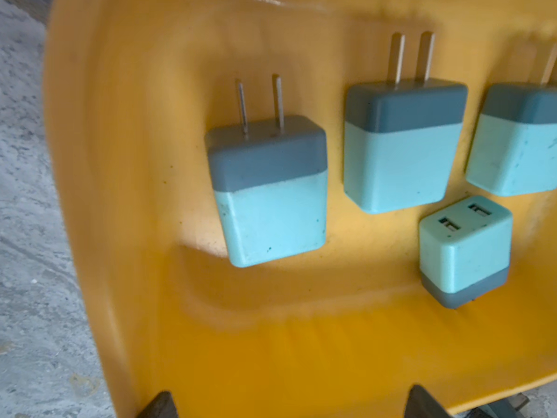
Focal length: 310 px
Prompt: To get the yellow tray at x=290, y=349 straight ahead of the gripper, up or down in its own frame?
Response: For pointing at the yellow tray at x=290, y=349, the required vertical shift in the end effector's frame is down.

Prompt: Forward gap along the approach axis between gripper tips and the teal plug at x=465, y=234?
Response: Counting only the direction the gripper points, the teal plug at x=465, y=234 is ahead of the jaw tips by 75 millimeters.

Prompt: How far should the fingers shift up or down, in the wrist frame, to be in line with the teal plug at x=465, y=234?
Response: In the end effector frame, the vertical misalignment between the approach axis and the teal plug at x=465, y=234 is 12 millimeters up.

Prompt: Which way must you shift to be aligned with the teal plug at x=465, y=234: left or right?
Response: To grasp the teal plug at x=465, y=234, the jaws have to slide right.

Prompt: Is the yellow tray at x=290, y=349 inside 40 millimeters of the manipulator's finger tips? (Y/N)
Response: N

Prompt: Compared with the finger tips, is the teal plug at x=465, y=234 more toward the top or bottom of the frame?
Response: The teal plug at x=465, y=234 is nearer the top of the frame than the finger tips.

